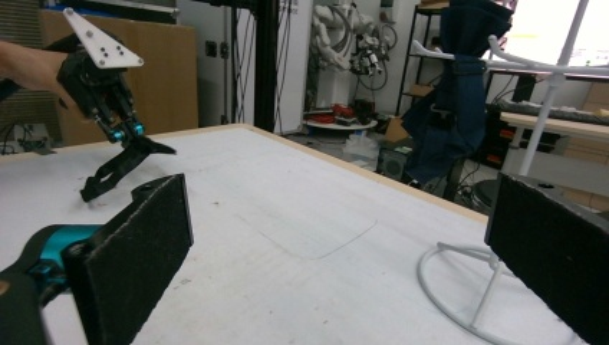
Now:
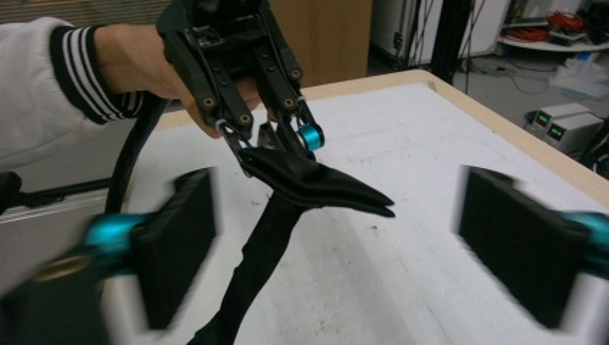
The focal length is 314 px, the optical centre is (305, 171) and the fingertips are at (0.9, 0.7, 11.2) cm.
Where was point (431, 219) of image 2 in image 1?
[258, 193]
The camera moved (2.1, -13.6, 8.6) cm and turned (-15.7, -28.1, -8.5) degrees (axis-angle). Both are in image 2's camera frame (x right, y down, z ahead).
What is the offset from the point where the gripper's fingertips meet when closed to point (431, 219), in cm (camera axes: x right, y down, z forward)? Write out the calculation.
In image 1: (258, 193)
Lens distortion: small
With the camera's turn undone = (258, 193) rotated by (15.7, 28.1, 8.5) degrees = (422, 108)
Disparity in y = 108 − 219 = -111 px
Pixels from centre = 108 − 171 = -63 px
Depth = (focal length × move down − pixels from centre × move ahead) / disparity = (314 × (-13.6) − (-63) × 8.6) / (-111) = (-4270.4 − (-541.8)) / (-111) = -3728.6 / (-111) = 33.6 cm
Right of the camera = (x − centre x) × depth / focal length = (431 − 305) × 33.6 / 314 = 13.5 cm
Down from the camera = (y − centre y) × depth / focal length = (219 − 171) × 33.6 / 314 = 5.1 cm
Offset = (right, down, depth) − fingertips = (13.5, 5.1, 33.6) − (0.9, 0.7, 11.2) = (12.6, 4.4, 22.4) cm
Between the fingers? no
